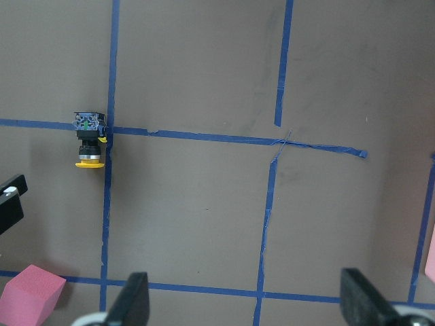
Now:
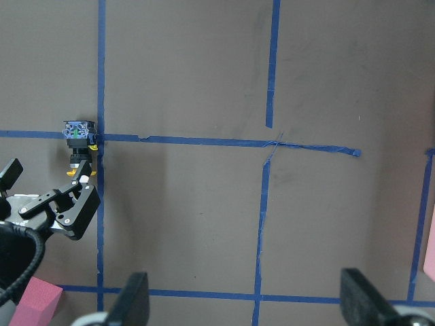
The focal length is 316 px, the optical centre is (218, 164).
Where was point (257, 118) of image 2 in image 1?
[266, 116]
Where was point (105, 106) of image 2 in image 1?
[115, 99]
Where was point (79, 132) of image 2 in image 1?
[89, 123]
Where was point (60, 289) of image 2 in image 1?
[64, 280]
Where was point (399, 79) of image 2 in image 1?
[408, 83]
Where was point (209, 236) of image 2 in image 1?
[213, 232]
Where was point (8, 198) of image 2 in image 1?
moved
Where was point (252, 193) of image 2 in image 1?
[258, 191]
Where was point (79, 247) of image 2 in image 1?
[84, 238]
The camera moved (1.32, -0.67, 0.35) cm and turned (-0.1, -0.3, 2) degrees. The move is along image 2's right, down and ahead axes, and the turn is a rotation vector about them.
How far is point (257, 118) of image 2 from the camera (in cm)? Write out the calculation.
Same point in image 1: (266, 116)
Lens distortion: small
Corrected for the turn = (266, 116) rotated by (0.1, 0.3, -2) degrees = (266, 114)
Disparity in x = 266 − 257 = 9 px, too small to triangulate
Depth by eye ≈ 44.8 cm
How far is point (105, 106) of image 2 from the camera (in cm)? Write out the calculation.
Same point in image 1: (115, 99)
Lens distortion: small
Corrected for the turn = (115, 99) rotated by (0.1, 0.3, -2) degrees = (115, 102)
Disparity in x = 115 − 105 = 10 px
Pixels from centre = 115 − 218 = -103 px
Depth = (focal length × move right − pixels from centre × move ahead) / disparity = (316 × 1.32 − (-103) × 0.35) / 10 = (417.12 − (-36.05)) / 10 = 453.17 / 10 = 45.3 cm
